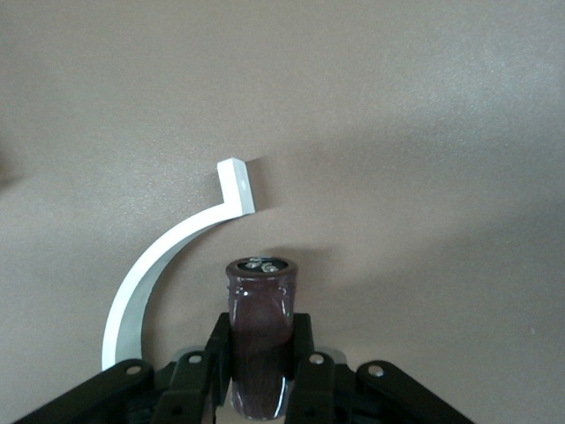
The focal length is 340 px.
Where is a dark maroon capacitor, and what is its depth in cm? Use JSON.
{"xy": [260, 327], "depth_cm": 13.7}
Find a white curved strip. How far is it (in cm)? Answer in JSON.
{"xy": [168, 257], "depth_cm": 16.4}
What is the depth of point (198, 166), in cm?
17.0
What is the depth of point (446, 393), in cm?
17.5
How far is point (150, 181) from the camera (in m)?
0.17
